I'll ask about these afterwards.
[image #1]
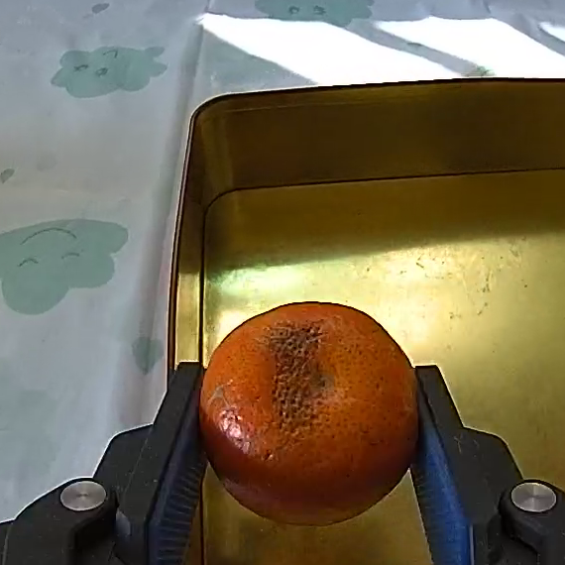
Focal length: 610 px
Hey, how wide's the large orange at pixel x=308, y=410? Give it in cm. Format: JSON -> {"value_cm": 3.7}
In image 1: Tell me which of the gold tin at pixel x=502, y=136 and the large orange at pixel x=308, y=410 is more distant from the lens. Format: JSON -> {"value": "gold tin"}
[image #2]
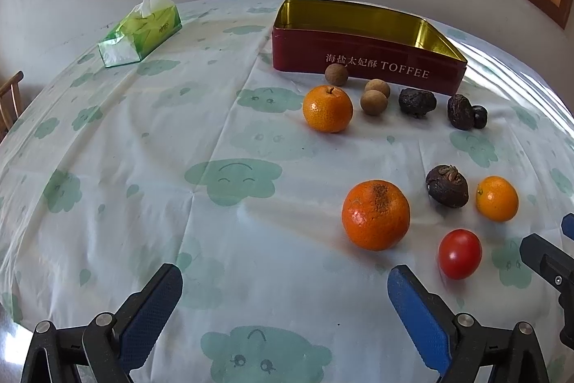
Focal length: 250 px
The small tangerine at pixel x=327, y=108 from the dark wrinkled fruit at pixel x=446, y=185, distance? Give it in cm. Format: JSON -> {"value_cm": 10.5}
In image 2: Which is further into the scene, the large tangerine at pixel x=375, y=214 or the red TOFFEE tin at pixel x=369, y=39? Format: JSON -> {"value": "red TOFFEE tin"}
